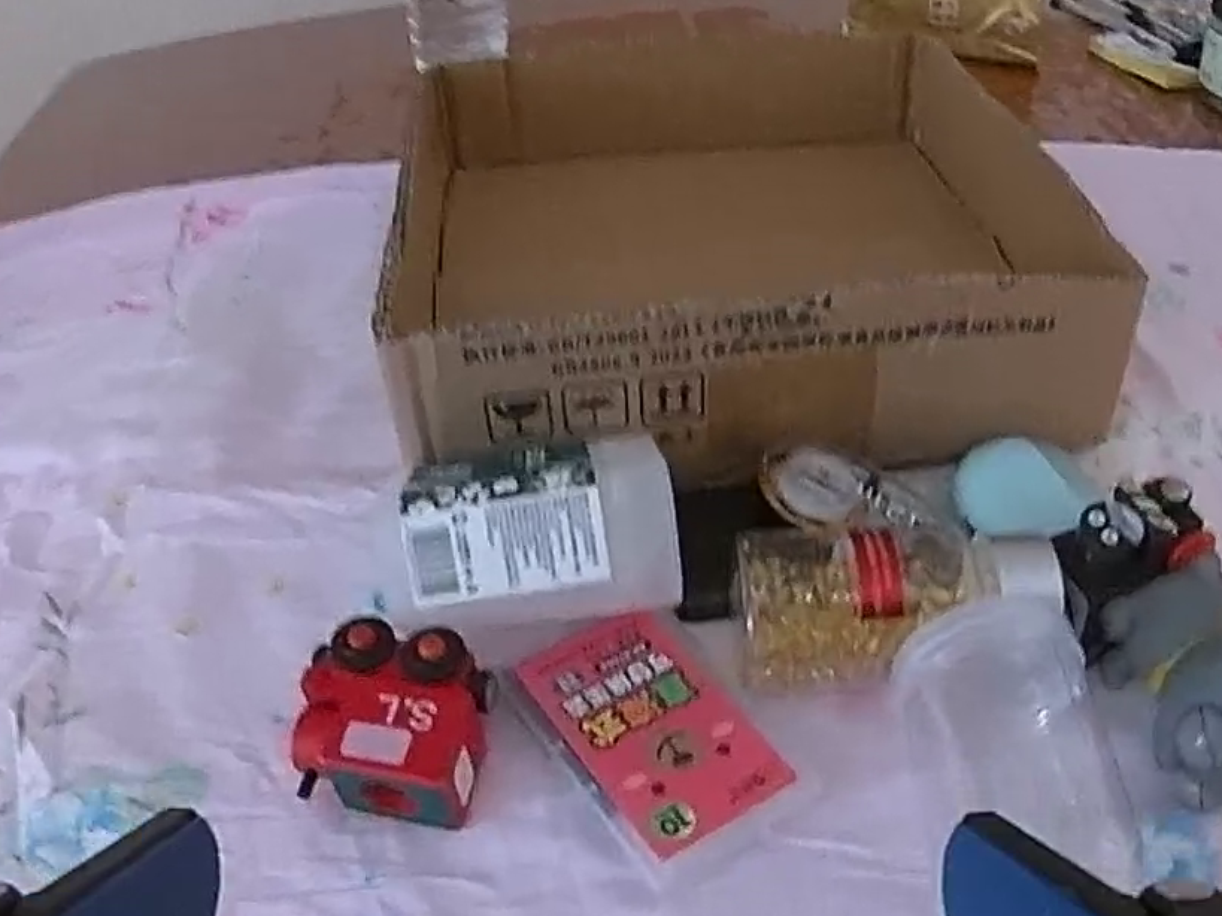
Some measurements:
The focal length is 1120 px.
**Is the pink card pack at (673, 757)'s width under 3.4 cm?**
No

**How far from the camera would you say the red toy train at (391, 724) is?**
The estimated depth of the red toy train at (391, 724) from the camera is 28.5 cm.

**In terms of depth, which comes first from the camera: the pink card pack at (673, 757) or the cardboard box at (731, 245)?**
Depth-wise, of the pink card pack at (673, 757) and the cardboard box at (731, 245), the nearer is the pink card pack.

